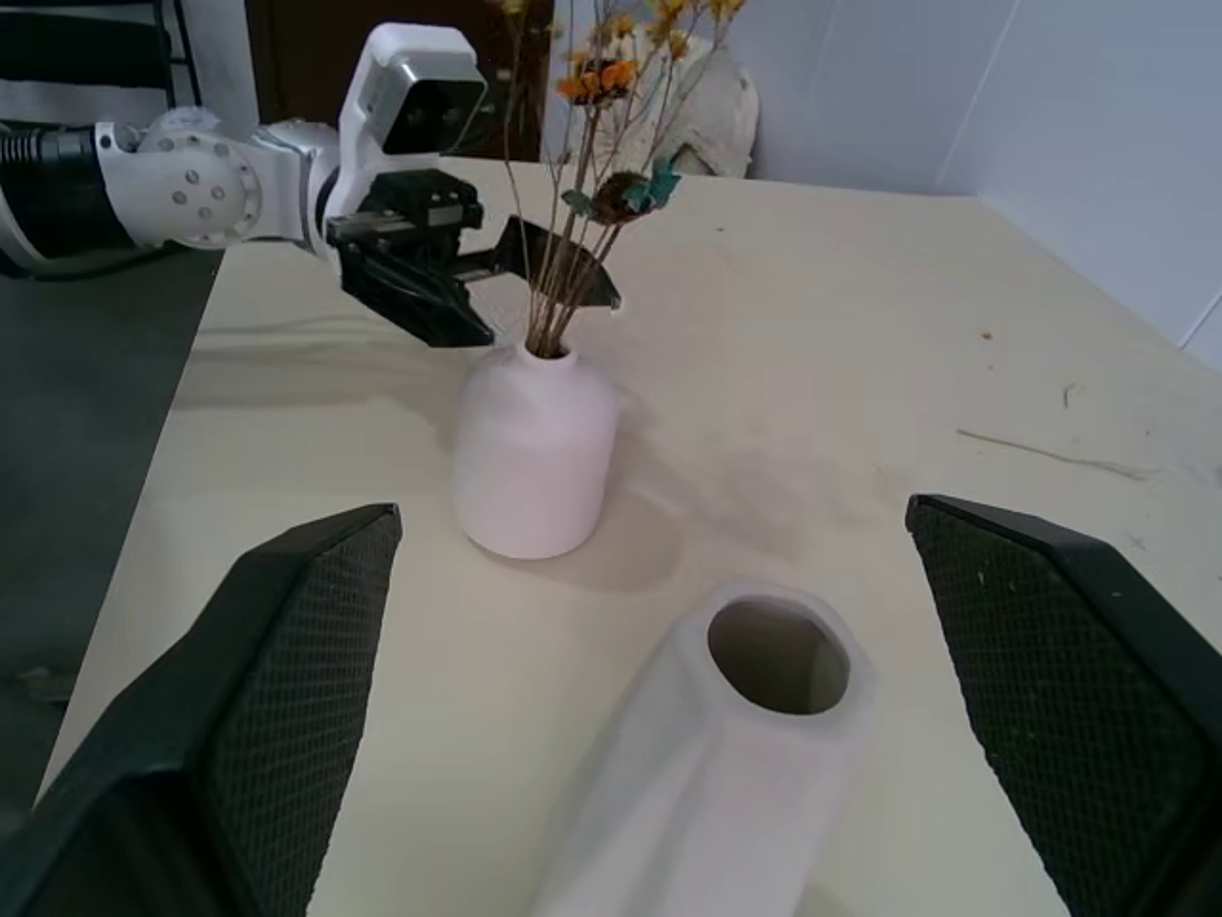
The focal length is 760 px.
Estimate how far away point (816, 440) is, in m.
0.469
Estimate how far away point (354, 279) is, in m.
0.324
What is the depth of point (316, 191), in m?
0.348
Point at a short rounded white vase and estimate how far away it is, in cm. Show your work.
Position in the image: (537, 419)
Opposite edges: (457, 445), (608, 462)
Span in the image = sqrt((608 - 457)^2 + (462 - 445)^2) = 152 px
Physical span: about 6.7 cm
Distance = focal length * physical span / span in the image = 760 * 6.7 / 152 = 33.5 cm
